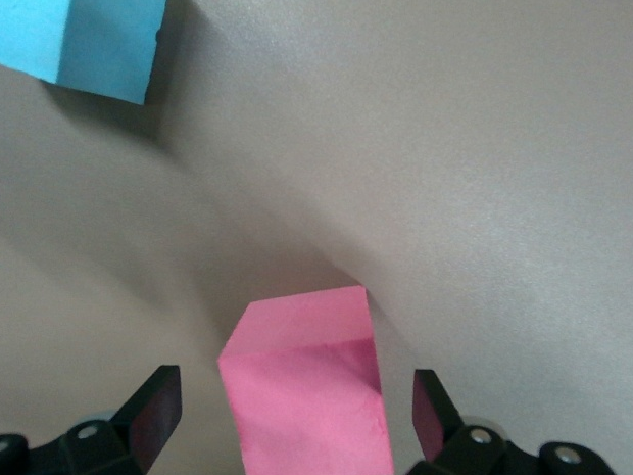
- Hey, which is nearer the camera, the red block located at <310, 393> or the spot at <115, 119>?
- It's the red block located at <310, 393>.
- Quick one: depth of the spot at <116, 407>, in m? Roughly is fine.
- 0.22 meters or so.
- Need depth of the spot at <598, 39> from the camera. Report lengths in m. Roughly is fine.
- Approximately 0.17 meters.
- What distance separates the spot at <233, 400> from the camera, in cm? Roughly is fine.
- Somewhere near 15 centimeters.
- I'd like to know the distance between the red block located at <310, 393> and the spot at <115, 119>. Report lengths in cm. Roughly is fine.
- Around 16 centimeters, point to point.
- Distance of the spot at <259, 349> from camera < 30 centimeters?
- yes
